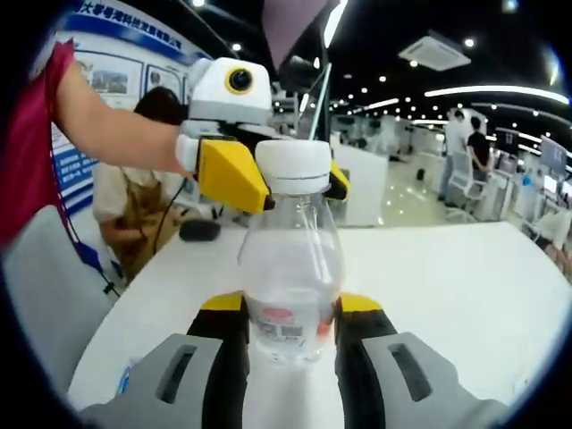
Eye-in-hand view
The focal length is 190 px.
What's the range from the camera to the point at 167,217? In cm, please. 67.3 centimetres.
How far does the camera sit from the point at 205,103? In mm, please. 131 millimetres.
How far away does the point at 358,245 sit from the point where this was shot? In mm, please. 357 millimetres.
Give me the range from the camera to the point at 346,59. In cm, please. 302.9 centimetres.
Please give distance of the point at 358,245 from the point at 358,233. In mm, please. 47 millimetres.
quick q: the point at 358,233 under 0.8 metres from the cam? Yes.
